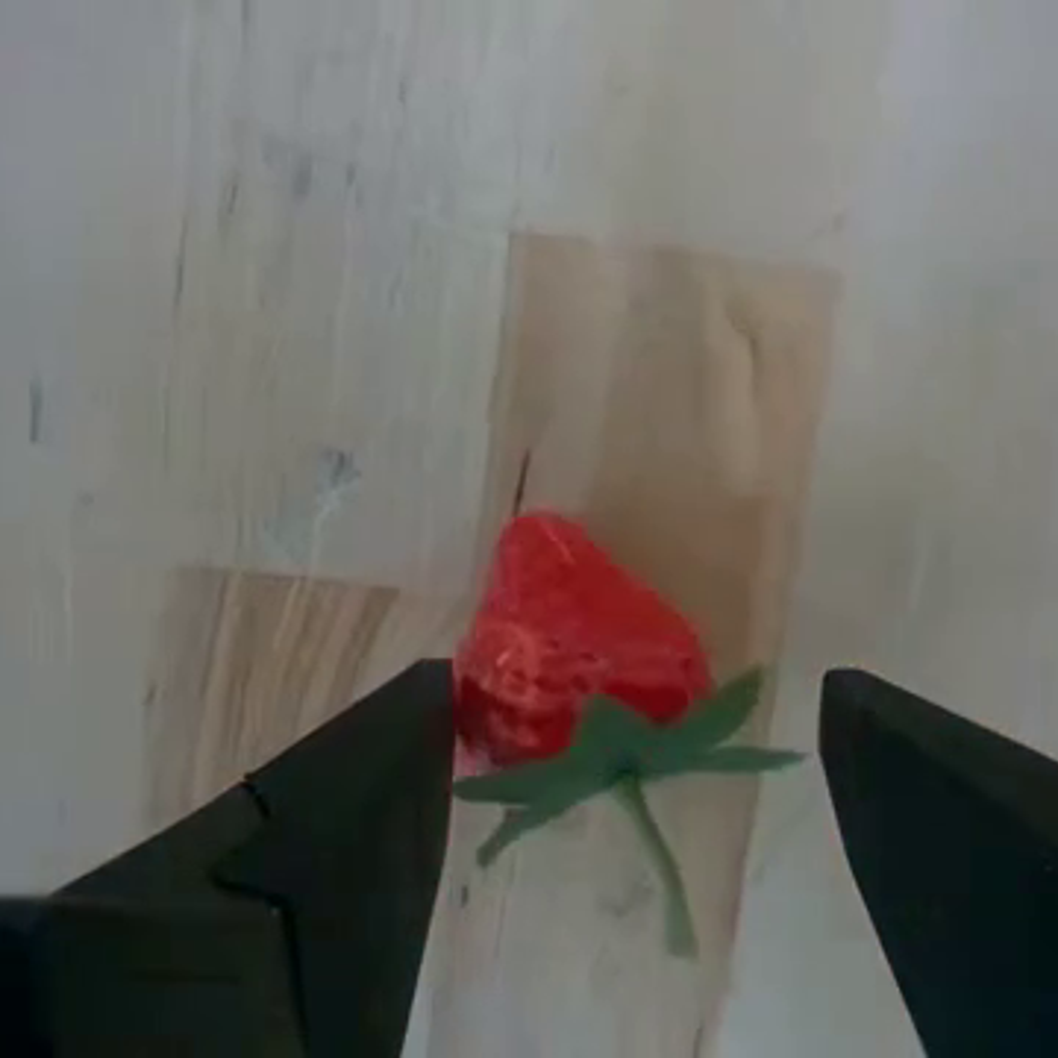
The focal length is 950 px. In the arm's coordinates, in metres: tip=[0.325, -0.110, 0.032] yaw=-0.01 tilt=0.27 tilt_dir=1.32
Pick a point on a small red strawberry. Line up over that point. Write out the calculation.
Small red strawberry: pixel (565, 653)
Where the gripper would land: (642, 703)
Gap right in the image ≈ -0.010 m
Gap up in the image ≈ 0.007 m
Image right, in the arm's axes = (cos(yaw), sin(yaw)) = (cos(-0.01), sin(-0.01)) = (1.000, -0.010)
Image up, in the arm's axes = (-sin(yaw), cos(yaw)) = (0.010, 1.000)
Move = gap right · image right + gap up · image up = -0.010 · (1.000, -0.010) + 0.007 · (0.010, 1.000) = (-0.010, 0.007) m
New position = tip + move = (0.325, -0.110) + (-0.010, 0.007) = (0.315, -0.103) m
Length of the move = √((-0.010)² + 0.007²) = 0.012 m
Lined up already (within 0.02 m)? 0.012 < 0.02, so yes
